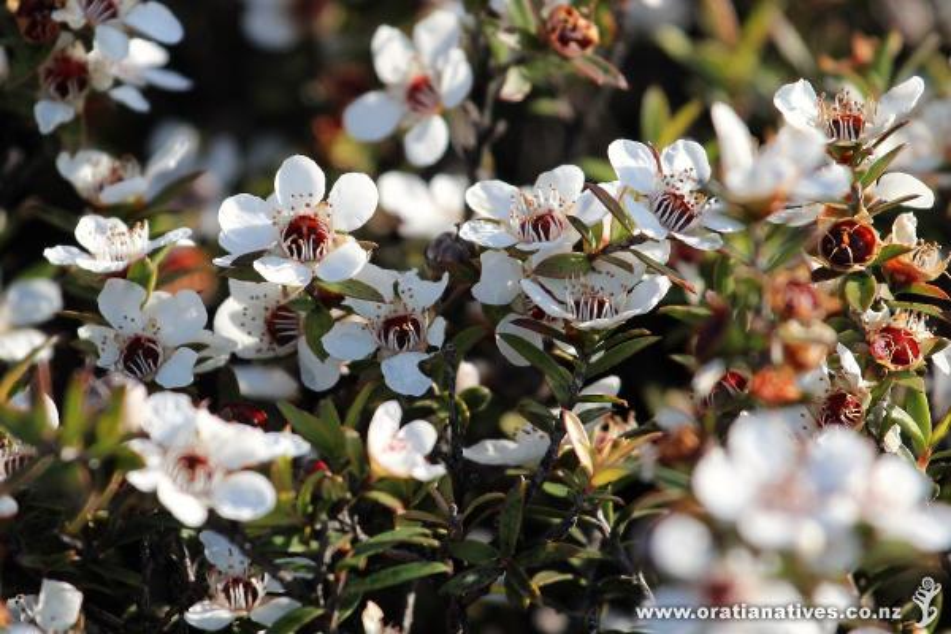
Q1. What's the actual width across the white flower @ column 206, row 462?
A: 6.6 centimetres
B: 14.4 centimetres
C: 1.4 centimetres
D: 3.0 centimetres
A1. C

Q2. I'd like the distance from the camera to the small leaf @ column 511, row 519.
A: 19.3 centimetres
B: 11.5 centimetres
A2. A

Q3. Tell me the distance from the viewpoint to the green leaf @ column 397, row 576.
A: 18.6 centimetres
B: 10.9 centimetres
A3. A

